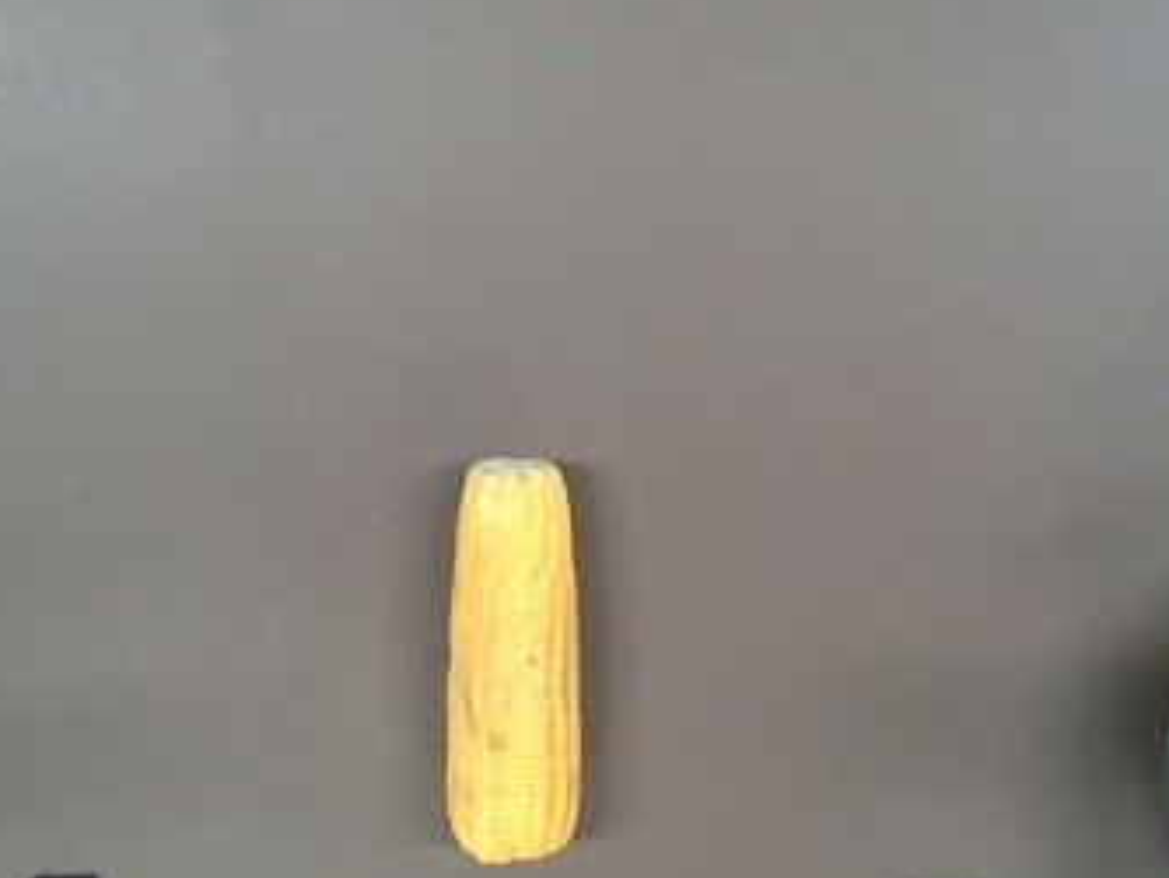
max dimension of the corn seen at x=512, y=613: 0.155 m
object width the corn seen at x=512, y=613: 0.048 m
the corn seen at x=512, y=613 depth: 0.504 m
